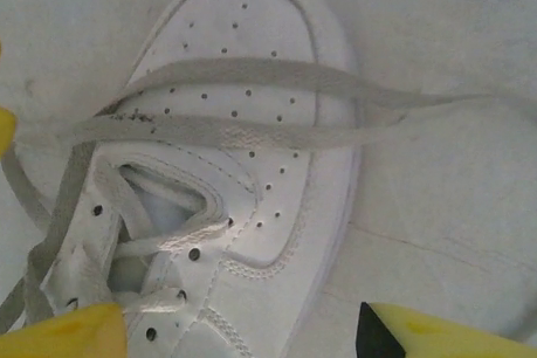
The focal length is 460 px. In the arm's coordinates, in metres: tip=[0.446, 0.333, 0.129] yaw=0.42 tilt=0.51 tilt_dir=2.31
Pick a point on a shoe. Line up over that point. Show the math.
Shoe: pixel (252, 176)
Where the gripper would land: (272, 264)
Error right in the image ≈ -0.004 m
Error up in the image ≈ 0.029 m
Image right, in the arm's axes = (cos(yaw), sin(yaw)) = (cos(0.42), sin(0.42)) = (0.913, 0.408)
Image up, in the arm's axes = (-sin(yaw), cos(yaw)) = (-0.408, 0.913)
Move = error right * image right + error up * image up = -0.004 * (0.913, 0.408) + 0.029 * (-0.408, 0.913) = (-0.015, 0.025) m
New position = tip + move = (0.446, 0.333) + (-0.015, 0.025) = (0.431, 0.358) m
Length of the move = sqrt((-0.015)^2 + 0.025^2) = 0.029 m
Lined up to begin with (within 0.02 m)? 0.029 >= 0.02, so no
